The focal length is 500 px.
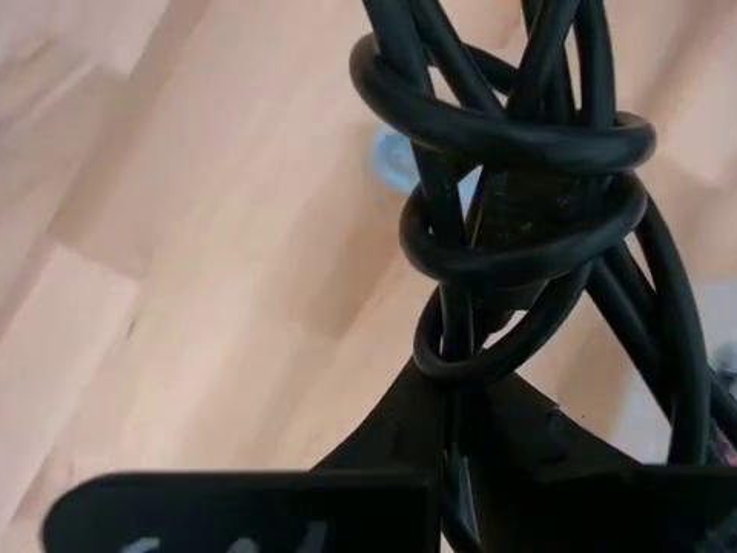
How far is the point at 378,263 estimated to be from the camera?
0.241 meters

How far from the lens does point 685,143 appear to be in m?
0.243

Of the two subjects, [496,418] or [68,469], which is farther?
[68,469]

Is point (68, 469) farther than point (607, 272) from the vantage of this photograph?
Yes

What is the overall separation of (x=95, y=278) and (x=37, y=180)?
0.048 m

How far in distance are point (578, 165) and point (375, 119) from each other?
0.580 ft

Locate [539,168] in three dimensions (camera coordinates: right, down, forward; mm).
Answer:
(24, -15, 69)

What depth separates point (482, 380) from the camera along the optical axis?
83 mm

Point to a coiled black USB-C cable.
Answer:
(518, 201)

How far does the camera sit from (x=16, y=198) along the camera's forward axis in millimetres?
226

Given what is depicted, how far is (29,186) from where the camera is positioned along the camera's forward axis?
0.226m

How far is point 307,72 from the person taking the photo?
230 millimetres

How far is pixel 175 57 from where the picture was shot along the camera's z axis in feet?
0.742

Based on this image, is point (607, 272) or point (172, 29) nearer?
point (607, 272)

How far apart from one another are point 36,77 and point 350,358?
0.605ft

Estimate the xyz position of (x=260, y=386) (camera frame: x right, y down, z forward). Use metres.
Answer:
(-0.051, 0.053, 0.243)

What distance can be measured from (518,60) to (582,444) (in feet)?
0.711

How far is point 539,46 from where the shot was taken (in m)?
0.074
